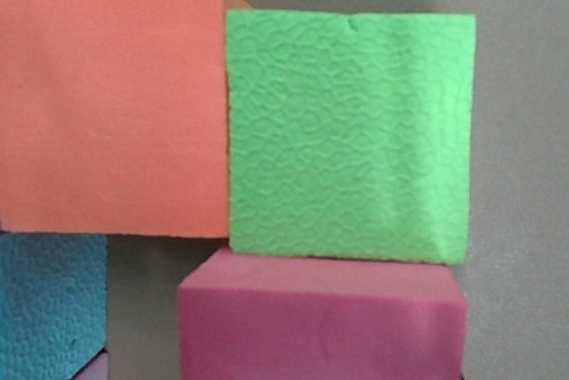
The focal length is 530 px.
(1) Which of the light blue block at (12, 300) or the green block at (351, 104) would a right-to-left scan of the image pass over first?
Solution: The green block.
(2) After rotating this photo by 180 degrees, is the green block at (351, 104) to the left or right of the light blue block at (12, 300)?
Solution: Left.
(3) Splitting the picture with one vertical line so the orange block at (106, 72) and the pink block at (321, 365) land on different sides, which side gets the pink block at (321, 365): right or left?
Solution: Right.
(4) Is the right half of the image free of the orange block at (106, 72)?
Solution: Yes.
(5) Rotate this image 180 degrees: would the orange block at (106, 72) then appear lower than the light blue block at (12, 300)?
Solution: Yes.
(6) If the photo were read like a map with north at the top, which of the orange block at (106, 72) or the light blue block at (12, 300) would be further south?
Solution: The light blue block.
